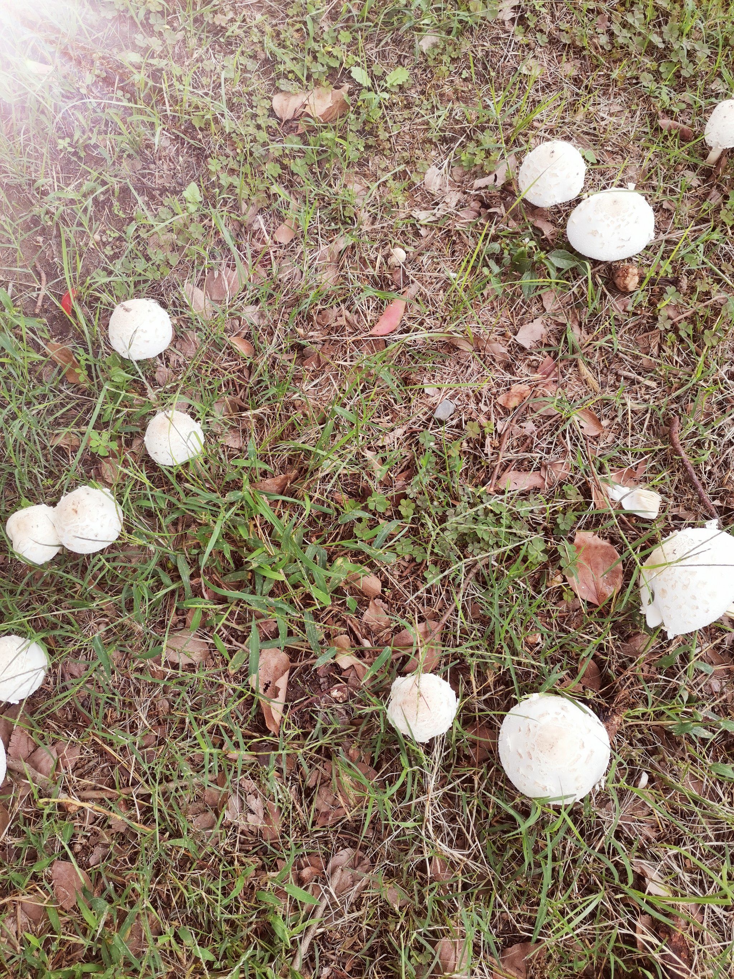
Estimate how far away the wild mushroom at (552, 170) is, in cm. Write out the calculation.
Opposite edges: (518, 174), (584, 174)
Actual size ≈ 9.7 cm
Size in the image = 584 − 518 = 66 px
Focal length ≈ 730 px
Depth = focal length × actual size / size in the image = 730 × 9.7 / 66 = 107.3 cm
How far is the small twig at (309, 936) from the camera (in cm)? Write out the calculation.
Opposite edges: (326, 894), (294, 970)
Actual size ≈ 8.0 cm
Size in the image = √((326 − 294)² + (970 − 894)²) = 82 px
Depth = focal length × actual size / size in the image = 730 × 8.0 / 82 = 71.2 cm
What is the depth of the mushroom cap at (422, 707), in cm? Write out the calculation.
Opposite edges: (387, 707), (457, 707)
Actual size ≈ 7.1 cm
Size in the image = 457 − 387 = 70 px
Depth = focal length × actual size / size in the image = 730 × 7.1 / 70 = 74.0 cm
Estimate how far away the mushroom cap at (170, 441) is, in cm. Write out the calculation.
Opposite edges: (144, 437), (204, 437)
Actual size ≈ 7.6 cm
Size in the image = 204 − 144 = 60 px
Depth = focal length × actual size / size in the image = 730 × 7.6 / 60 = 92.5 cm
